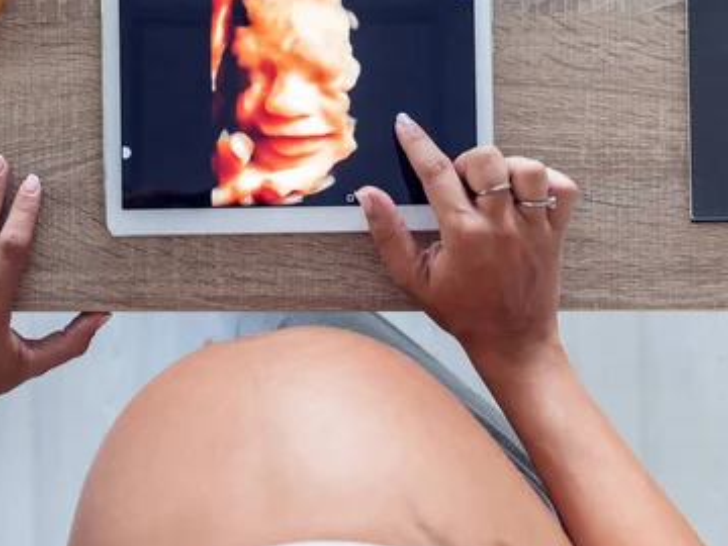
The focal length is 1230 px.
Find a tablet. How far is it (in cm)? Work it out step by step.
Location: (286, 85)
Edge pixels: (104, 130), (488, 41)
Apparent span = √((488 - 104)² + (130 - 41)²) = 394 px
Actual span ≈ 24.0 cm
Distance from the camera = focal length × actual span / apparent span = 1230 × 24.0 / 394 = 74.9 cm
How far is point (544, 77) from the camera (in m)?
0.759
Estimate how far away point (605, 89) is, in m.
0.760
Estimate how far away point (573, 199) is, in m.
0.744
